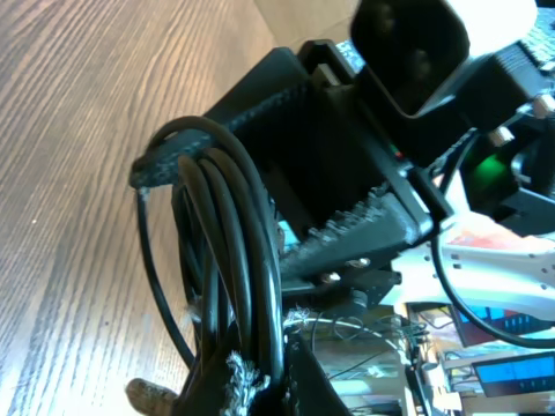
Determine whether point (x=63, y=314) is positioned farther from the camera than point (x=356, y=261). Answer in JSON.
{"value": true}
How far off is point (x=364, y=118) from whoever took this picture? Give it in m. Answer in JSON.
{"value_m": 0.157}
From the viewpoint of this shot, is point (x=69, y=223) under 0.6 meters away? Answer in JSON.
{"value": true}
